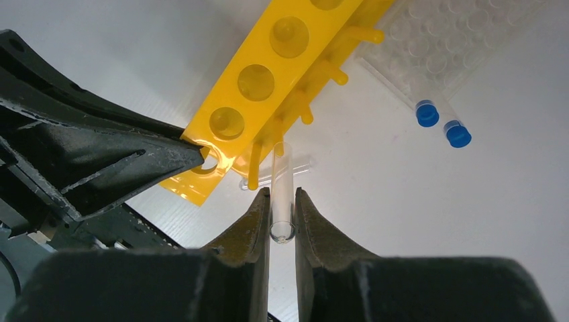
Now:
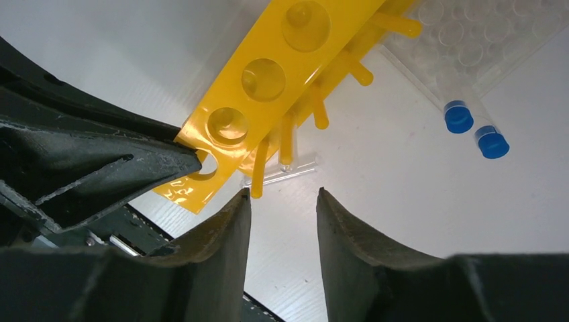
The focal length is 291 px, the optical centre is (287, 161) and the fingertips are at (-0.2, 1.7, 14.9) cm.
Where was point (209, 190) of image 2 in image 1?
[209, 184]
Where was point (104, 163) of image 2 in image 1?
[120, 157]
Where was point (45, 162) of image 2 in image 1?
[70, 157]
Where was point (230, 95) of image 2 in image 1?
[228, 96]
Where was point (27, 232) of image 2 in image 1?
[52, 219]
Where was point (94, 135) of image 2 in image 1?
[113, 131]
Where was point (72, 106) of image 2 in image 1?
[94, 109]
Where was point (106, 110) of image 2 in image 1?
[121, 112]
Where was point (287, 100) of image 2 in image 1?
[277, 99]
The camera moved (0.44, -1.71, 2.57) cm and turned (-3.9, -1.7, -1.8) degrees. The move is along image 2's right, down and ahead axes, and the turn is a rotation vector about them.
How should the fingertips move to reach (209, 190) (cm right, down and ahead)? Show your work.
In image 1: (209, 184)
Lens distortion: small
With the camera's turn undone = (209, 184) rotated by (3.9, 1.7, 1.8) degrees = (218, 162)
Parallax in y = 162 − 190 = -28 px
Pixels from centre = 162 − 161 = 1 px
Depth = (focal length × move down − pixels from centre × move ahead) / parallax = (291 × (-1.71) − 1 × 2.57) / (-28) = (-497.61 − 2.57) / (-28) = -500.18 / (-28) = 17.9 cm
Right of the camera = (x − centre x) × depth / focal length = (209 − 287) × 17.9 / 291 = -4.8 cm
Down from the camera = (y − centre y) × depth / focal length = (190 − 161) × 17.9 / 291 = 1.8 cm
Offset = (right, down, depth) − fingertips = (-4.8, 1.8, 17.9) − (-0.2, 1.7, 14.9) = (-4.6, 0.1, 3.0) cm
Would the fingertips close on that exact spot? no
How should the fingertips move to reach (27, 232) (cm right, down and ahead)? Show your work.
In image 1: (52, 219)
Lens distortion: small
With the camera's turn undone = (52, 219) rotated by (3.9, 1.7, 1.8) degrees = (67, 191)
Parallax in y = 191 − 232 = -41 px
Pixels from centre = 191 − 161 = 30 px
Depth = (focal length × move down − pixels from centre × move ahead) / parallax = (291 × (-1.71) − 30 × 2.57) / (-41) = (-497.61 − 77.1) / (-41) = -574.71 / (-41) = 14.0 cm
Right of the camera ≈ -12.7 cm
Down from the camera ≈ 3.5 cm
Offset = (right, down, depth) − fingertips = (-12.7, 3.5, 14.0) − (-0.2, 1.7, 14.9) = (-12.5, 1.8, -0.9) cm
Would the fingertips close on that exact spot? no
